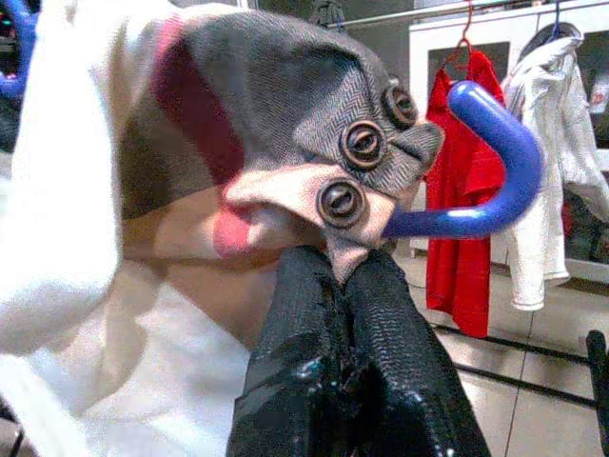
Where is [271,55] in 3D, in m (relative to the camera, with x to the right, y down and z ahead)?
(-0.007, -0.037, 0.084)

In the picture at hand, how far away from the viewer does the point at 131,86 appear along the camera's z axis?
3.88 inches

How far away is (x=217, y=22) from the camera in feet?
0.285

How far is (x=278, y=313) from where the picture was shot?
0.067 meters

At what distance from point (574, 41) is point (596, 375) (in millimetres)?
719

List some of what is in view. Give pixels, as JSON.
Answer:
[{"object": "hanger", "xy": [523, 164]}]

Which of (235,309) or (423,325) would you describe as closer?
(423,325)

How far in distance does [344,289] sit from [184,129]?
0.063 m

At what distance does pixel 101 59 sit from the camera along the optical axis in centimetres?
9.7

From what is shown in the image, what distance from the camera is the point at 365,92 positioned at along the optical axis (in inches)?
3.06

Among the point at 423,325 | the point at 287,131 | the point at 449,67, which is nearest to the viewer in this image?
the point at 423,325

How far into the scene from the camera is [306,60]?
0.081m

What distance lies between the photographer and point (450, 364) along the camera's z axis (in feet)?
0.201

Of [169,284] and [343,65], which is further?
[169,284]

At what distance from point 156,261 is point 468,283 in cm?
82.2

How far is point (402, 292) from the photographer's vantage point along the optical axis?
71mm

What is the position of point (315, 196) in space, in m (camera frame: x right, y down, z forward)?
(0.002, -0.006, 0.077)
